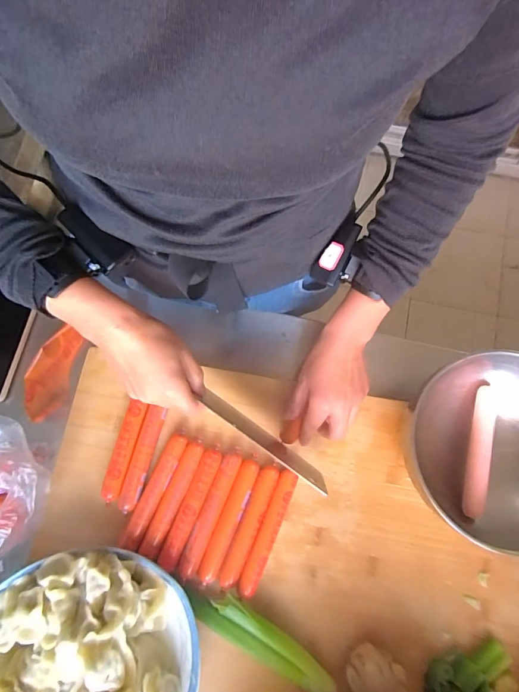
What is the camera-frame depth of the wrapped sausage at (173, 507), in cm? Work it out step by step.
Edges: (199, 441), (146, 556)
Real span across the line of sight ~ 14.3 cm
Span in pixels = sqrt((199 - 146)**2 + (556 - 441)**2) = 127 px
Focal length ~ 390 px
Depth = focal length * real span / span in pixels = 390 * 14.3 / 127 = 43.9 cm
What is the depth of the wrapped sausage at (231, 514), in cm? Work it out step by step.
Edges: (253, 460), (201, 583)
Real span across the line of sight ~ 14.9 cm
Span in pixels = sqrt((253 - 201)**2 + (583 - 460)**2) = 134 px
Depth = focal length * real span / span in pixels = 390 * 14.9 / 134 = 43.4 cm
